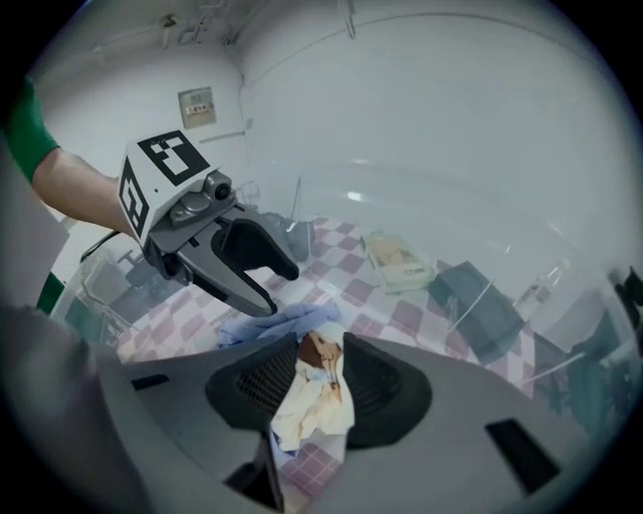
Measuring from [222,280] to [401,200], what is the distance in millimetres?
1344

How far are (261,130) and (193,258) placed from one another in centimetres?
239.3

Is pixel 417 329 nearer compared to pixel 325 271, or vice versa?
pixel 417 329

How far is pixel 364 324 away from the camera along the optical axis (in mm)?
312

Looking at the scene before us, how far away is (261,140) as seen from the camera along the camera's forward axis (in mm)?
1688

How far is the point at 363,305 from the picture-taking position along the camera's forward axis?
1.151ft

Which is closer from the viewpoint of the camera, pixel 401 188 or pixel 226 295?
pixel 226 295

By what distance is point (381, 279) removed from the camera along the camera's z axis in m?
0.398

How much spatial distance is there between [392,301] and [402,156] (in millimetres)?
1120

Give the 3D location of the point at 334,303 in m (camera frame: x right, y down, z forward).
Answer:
(0.032, 0.105, 0.358)

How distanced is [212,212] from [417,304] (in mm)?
434

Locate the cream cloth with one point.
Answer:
(308, 410)

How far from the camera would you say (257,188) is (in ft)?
7.598

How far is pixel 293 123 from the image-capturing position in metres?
1.288

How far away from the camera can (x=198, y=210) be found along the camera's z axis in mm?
108

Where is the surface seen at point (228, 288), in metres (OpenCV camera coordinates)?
(-0.072, 0.022, 0.107)

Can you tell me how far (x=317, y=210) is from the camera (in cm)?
179.8

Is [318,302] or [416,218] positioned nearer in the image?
[318,302]
